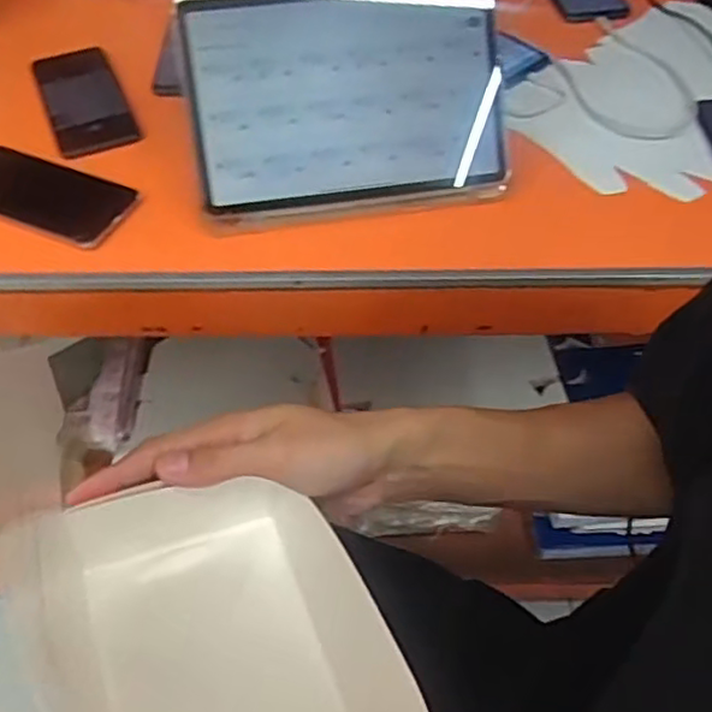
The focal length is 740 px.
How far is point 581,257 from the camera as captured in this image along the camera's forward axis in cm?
64.0

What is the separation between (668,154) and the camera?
0.655 meters

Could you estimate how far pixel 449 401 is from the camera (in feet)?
3.105

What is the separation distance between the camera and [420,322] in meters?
0.605

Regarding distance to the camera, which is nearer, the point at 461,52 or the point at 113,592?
the point at 113,592

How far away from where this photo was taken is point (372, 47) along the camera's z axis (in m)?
0.575

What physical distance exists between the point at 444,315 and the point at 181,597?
0.305 meters

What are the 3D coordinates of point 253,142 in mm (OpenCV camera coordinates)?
(-81, -169, 579)

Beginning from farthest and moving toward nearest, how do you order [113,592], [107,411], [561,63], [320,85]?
1. [107,411]
2. [561,63]
3. [320,85]
4. [113,592]

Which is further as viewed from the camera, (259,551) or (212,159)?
(212,159)

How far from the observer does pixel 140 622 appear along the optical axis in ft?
1.276

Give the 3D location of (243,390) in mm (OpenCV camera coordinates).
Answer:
(-182, 55, 1196)

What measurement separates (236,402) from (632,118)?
74.1 centimetres

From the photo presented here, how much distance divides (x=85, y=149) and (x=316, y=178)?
0.733 ft

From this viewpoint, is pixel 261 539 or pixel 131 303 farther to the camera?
pixel 131 303

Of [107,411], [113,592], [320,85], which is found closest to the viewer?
[113,592]

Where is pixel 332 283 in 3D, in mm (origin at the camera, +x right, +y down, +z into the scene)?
(-18, -56, 571)

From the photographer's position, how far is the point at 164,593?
0.401 meters

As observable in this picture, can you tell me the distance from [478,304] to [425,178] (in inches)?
4.51

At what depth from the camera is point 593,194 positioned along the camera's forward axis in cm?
62.3

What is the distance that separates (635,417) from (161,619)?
1.009 feet

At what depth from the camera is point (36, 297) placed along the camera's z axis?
0.577m
